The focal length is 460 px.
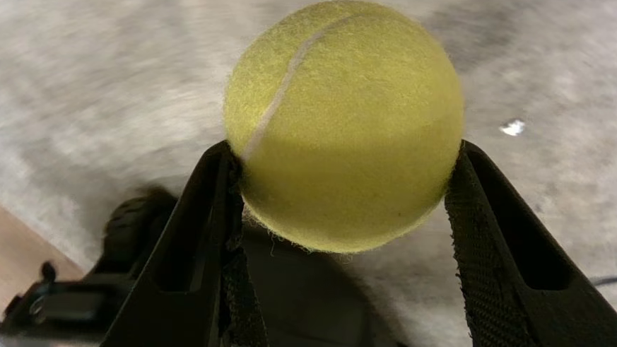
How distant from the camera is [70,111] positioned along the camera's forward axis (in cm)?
60.0

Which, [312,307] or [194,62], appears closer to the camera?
[194,62]

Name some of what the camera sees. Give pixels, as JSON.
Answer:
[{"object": "yellow-green tennis ball", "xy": [343, 119]}]

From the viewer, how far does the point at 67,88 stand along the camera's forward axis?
0.569m

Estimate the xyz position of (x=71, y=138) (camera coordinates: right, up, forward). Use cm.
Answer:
(-33.5, 5.0, 64.2)

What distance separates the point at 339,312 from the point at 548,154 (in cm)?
34.6

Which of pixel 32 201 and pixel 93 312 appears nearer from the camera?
pixel 93 312

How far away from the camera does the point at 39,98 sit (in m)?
0.594

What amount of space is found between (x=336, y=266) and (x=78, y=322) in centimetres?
36.2

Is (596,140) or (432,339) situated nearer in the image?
(596,140)

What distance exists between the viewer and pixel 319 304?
62.8 cm

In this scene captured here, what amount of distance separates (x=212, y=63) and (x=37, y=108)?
0.953ft

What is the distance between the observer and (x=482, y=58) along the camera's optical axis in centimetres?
41.7

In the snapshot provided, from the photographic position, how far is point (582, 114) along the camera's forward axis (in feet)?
1.428

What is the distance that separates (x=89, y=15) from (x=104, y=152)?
22.8 cm

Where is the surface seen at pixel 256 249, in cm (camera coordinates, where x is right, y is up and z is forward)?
(-7.4, -10.7, 65.0)

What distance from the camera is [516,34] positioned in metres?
0.392

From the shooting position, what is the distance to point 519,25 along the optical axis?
1.268 feet
